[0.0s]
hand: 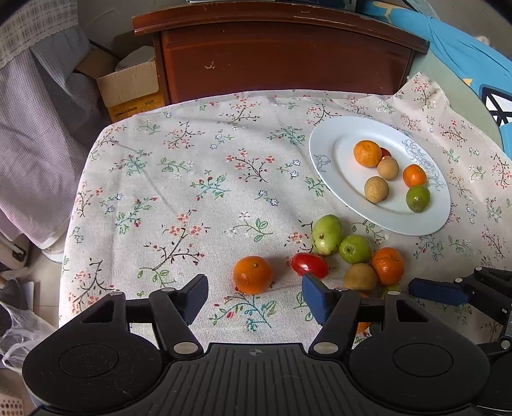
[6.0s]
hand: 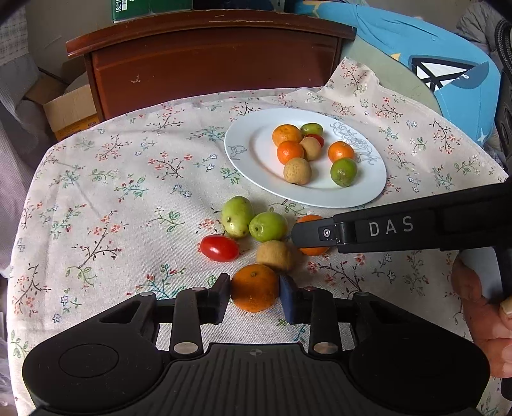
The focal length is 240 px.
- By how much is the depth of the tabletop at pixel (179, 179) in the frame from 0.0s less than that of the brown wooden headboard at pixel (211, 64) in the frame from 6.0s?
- 6.4 cm.
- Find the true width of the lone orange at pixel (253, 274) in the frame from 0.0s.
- Roughly 3.1 cm.
